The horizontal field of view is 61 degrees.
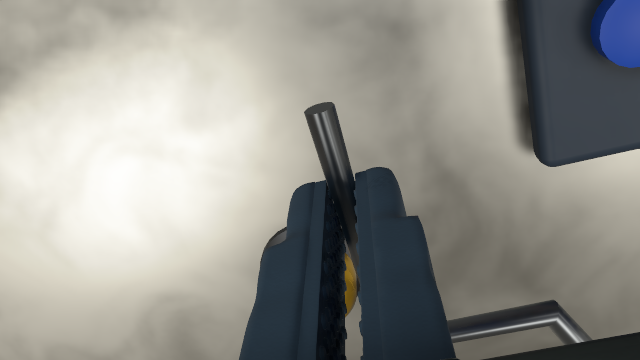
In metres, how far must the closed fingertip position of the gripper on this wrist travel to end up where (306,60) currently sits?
0.102

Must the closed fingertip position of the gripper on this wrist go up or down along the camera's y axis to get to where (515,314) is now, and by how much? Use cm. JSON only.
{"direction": "down", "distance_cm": 3.3}

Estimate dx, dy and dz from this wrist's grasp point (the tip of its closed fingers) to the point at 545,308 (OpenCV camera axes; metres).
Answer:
(0.059, 0.031, 0.007)

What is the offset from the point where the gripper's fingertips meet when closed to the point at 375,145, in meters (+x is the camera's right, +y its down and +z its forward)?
(0.018, -0.023, 0.099)

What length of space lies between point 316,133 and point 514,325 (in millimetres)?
84

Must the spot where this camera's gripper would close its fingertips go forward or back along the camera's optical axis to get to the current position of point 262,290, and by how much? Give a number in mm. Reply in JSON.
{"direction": "back", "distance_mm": 43}

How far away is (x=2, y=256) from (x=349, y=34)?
21.7 cm

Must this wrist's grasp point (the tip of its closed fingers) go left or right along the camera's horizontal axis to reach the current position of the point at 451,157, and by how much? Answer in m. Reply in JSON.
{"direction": "right", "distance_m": 0.053}

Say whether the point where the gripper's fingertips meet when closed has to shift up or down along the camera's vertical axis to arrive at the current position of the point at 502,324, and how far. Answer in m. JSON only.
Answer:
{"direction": "down", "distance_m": 0.036}

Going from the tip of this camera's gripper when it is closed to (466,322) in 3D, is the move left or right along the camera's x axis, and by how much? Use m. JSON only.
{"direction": "right", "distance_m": 0.036}

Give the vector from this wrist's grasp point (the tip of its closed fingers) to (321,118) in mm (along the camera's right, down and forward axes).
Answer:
(-8, -22, -19)

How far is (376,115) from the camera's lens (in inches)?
9.62

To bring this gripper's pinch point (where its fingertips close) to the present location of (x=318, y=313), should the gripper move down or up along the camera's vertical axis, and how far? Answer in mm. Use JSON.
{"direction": "down", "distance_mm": 17}

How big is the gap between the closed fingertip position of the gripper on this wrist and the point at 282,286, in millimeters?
49

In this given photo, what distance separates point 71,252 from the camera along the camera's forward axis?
28.5 cm

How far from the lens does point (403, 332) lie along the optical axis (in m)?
0.087

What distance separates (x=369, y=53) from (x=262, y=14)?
0.159 ft

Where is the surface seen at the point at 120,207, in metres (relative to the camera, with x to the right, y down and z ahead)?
(-0.101, 0.014, 0.271)

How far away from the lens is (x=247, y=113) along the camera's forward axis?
24.6 cm

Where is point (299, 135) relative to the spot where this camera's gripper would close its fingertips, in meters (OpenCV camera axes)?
(-0.018, -0.028, 0.098)
